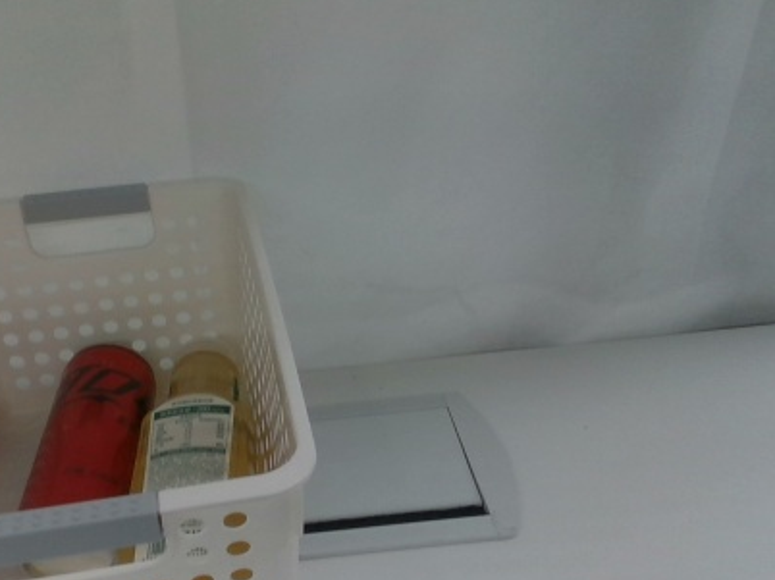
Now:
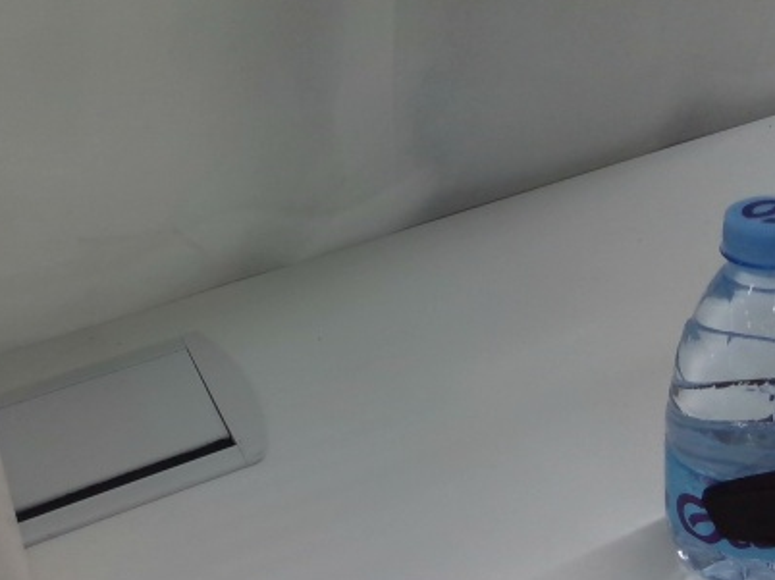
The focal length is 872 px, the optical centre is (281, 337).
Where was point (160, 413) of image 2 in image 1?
[413, 465]
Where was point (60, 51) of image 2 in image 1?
[396, 108]
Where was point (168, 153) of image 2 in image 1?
[469, 217]
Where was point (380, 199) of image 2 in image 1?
[671, 297]
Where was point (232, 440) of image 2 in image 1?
[485, 509]
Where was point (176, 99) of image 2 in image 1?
[490, 167]
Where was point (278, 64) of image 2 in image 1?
[600, 148]
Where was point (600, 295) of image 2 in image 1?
out of view
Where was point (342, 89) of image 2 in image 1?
[659, 182]
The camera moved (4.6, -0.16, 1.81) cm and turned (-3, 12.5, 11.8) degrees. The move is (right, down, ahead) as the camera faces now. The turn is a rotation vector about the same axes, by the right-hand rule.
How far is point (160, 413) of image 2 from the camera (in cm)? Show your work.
Match in image 1: (413, 465)
Lens distortion: small
With the camera's turn undone = (413, 465) rotated by (3, -12.5, -11.8) degrees = (241, 408)
Shift in x = 241 - 160 = 81 px
Pixels from centre = 241 - 281 = -40 px
Depth = (focal length · move right - pixels from centre · move ahead) / shift = (872 · 4.6 - (-40) · 1.81) / 81 = (4011.2 - (-72.4)) / 81 = 4083.6 / 81 = 50.4 cm
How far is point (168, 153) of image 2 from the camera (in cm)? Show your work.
Match in image 1: (469, 217)
Lens distortion: small
With the camera's turn undone = (469, 217) rotated by (3, -12.5, -11.8) degrees = (245, 157)
Shift in x = 245 - 168 = 77 px
Pixels from centre = 245 - 281 = -36 px
Depth = (focal length · move right - pixels from centre · move ahead) / shift = (872 · 4.6 - (-36) · 1.81) / 77 = (4011.2 - (-65.16)) / 77 = 4076.36 / 77 = 52.9 cm
